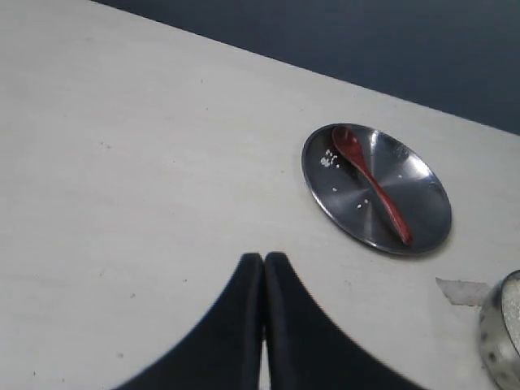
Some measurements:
Does the plate at [340, 188] lie left or right of the jaws? Tell me briefly. Right, as far as I can tell.
By how much should the gripper move forward to bring its tips level with the spoon at [345, 141]? Tell me briefly. Approx. 15.7 inches.
In the approach direction, what's the distance between the fingertips and the plate at [340, 188]? Tell me briefly. Roughly 13.3 inches ahead of the tips.
